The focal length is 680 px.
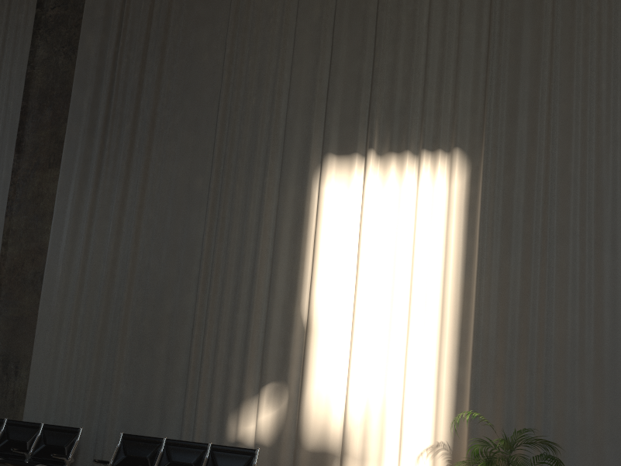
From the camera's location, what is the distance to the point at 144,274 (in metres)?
9.23

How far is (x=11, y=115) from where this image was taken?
10854mm

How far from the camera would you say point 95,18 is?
10.7 meters

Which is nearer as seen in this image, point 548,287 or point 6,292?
point 548,287

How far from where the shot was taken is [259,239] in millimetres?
8656

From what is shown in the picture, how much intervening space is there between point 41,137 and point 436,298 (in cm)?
668

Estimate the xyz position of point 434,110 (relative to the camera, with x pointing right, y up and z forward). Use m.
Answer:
(1.47, 1.44, 8.30)

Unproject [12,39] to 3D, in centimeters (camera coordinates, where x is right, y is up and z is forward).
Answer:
(-469, 301, 1125)

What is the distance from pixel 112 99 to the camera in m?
10.1

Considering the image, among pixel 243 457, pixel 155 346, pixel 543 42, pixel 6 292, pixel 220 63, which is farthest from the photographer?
pixel 6 292

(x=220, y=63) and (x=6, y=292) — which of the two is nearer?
(x=220, y=63)

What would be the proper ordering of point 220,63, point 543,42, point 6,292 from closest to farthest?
point 543,42 < point 220,63 < point 6,292

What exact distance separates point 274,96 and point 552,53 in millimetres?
3399

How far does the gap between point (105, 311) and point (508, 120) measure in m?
5.73

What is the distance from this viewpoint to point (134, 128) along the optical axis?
9903 millimetres

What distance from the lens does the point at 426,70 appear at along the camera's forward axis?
333 inches

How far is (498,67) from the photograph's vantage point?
814 centimetres

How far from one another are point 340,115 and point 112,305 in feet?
13.1

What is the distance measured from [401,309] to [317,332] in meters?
1.05

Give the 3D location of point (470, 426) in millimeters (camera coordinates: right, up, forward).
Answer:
(1714, -2061, 7092)

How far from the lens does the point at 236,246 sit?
29.0 feet

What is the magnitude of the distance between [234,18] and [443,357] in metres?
5.42

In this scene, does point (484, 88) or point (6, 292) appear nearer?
point (484, 88)
